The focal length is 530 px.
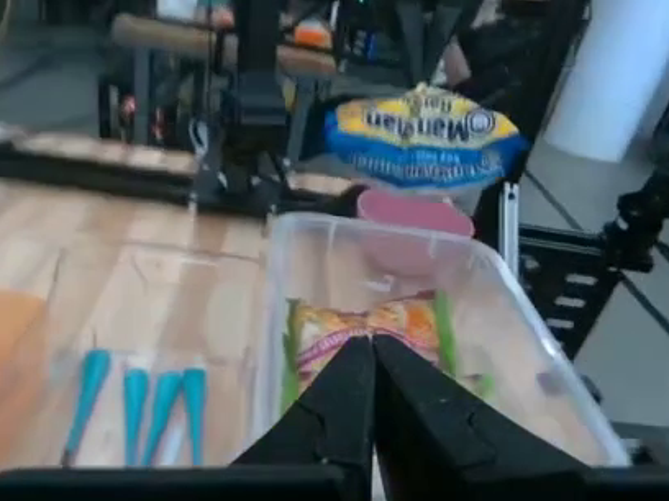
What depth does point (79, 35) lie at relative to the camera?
14.893 feet

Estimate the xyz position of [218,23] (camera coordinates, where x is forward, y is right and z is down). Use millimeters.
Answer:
(2084, -450, -884)

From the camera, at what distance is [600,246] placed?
837mm

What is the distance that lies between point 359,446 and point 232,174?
2.268 feet

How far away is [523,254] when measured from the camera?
2.625 ft

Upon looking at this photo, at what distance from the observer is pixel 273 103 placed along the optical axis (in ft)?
2.215

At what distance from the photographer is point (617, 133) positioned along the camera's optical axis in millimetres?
3681

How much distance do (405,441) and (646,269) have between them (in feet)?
2.912

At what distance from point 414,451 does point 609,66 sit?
13.376 ft

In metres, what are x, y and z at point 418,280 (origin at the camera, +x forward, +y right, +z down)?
(0.459, 0.073, 0.026)

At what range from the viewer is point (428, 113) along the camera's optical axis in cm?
33.0

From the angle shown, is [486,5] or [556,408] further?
[486,5]

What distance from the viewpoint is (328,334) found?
410 millimetres

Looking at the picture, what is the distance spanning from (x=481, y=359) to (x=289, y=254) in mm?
172

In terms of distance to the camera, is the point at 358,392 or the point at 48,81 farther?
the point at 48,81

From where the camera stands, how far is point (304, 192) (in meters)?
0.809

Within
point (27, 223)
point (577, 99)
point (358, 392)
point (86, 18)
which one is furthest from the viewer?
point (86, 18)

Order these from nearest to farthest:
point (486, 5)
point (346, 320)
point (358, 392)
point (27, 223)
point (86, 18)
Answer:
point (358, 392) → point (486, 5) → point (346, 320) → point (27, 223) → point (86, 18)

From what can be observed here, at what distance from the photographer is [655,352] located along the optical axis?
7.321ft

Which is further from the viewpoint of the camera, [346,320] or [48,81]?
[48,81]

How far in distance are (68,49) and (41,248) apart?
485.9 cm

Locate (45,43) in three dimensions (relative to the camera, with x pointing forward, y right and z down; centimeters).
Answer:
(451.8, -246.9, -176.9)

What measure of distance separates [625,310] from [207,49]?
7.171 feet
